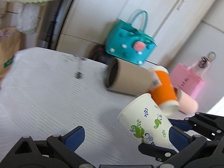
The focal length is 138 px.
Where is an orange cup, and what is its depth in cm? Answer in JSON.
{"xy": [164, 90], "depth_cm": 36.2}
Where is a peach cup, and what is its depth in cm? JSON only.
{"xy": [188, 104], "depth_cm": 42.9}
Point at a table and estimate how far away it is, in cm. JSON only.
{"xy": [46, 92], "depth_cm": 22.6}
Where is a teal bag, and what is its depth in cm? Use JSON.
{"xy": [131, 44], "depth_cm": 83.1}
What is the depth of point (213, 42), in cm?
93.0
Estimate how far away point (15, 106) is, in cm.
16.8
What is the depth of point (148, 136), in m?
0.176
